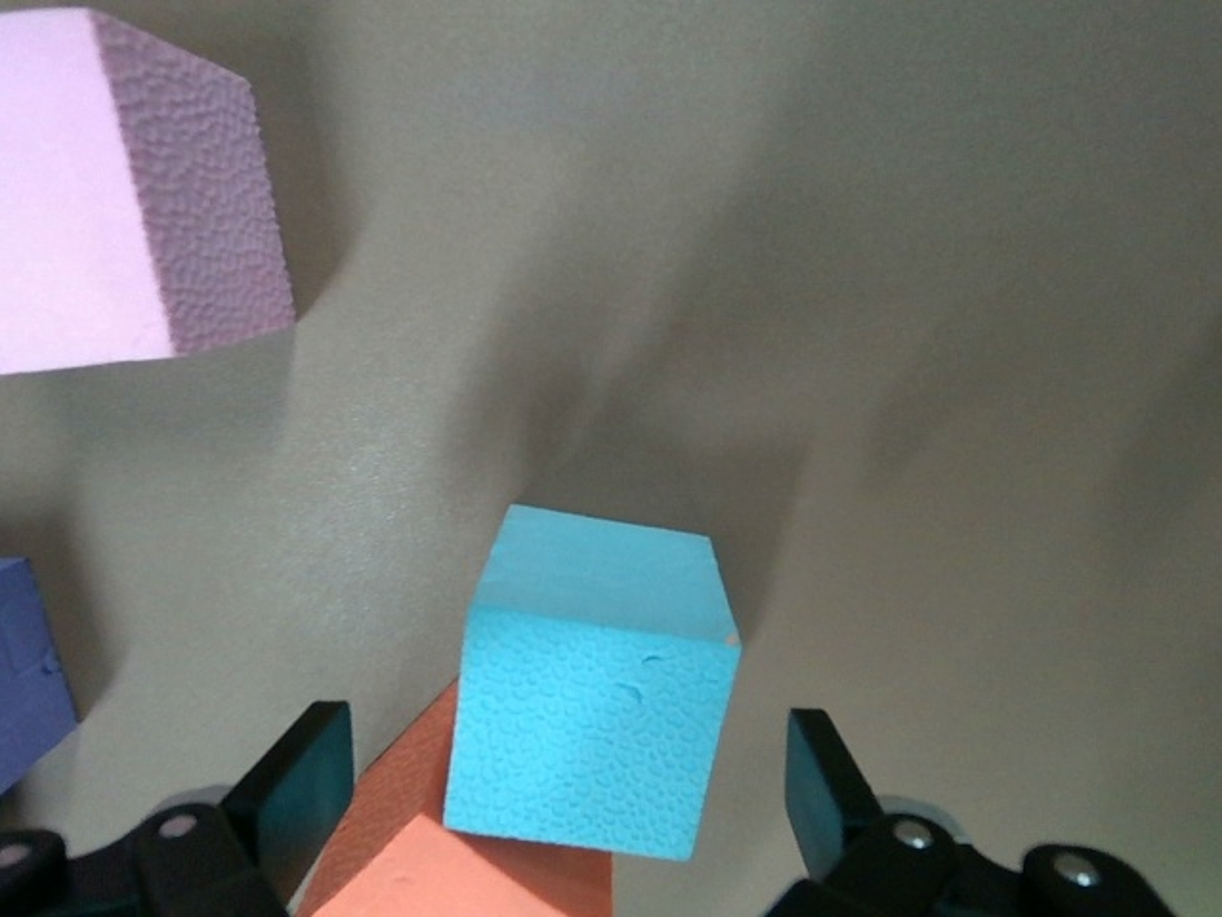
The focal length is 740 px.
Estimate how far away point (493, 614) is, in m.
0.16
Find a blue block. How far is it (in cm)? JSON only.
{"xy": [600, 648], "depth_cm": 15.8}
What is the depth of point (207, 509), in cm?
21.3
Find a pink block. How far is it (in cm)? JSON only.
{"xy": [142, 253], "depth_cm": 13.7}
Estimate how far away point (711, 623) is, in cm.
16.6
